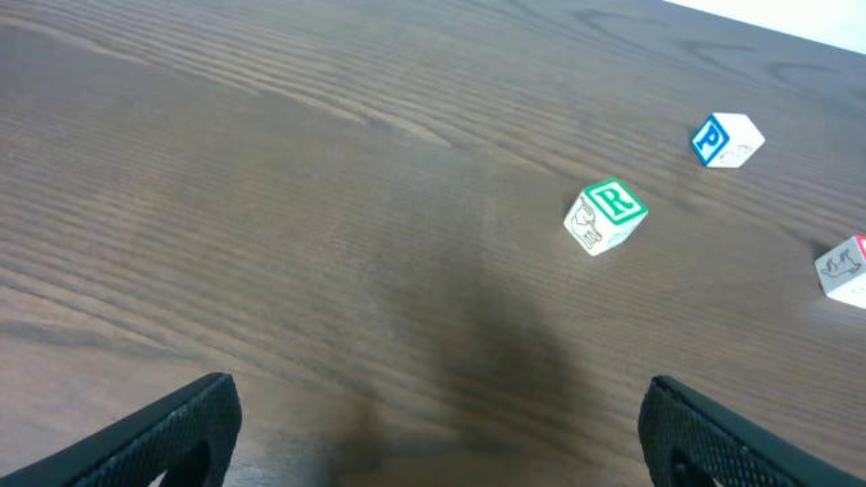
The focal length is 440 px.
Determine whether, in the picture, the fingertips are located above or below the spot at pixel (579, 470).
Above
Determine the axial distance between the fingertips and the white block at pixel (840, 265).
7 inches
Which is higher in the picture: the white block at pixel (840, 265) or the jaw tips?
The white block at pixel (840, 265)
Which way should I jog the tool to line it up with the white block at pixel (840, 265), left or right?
Right
